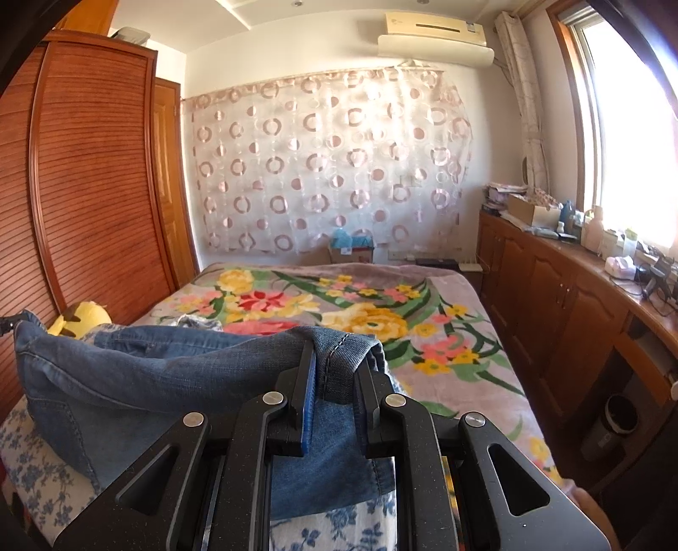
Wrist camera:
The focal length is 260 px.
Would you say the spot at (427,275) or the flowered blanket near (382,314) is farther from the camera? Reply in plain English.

My answer is the spot at (427,275).

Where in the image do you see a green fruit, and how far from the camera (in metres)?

I don't see the green fruit anywhere in the frame.

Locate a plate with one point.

I'd need a view that shows the plate, and this one doesn't.

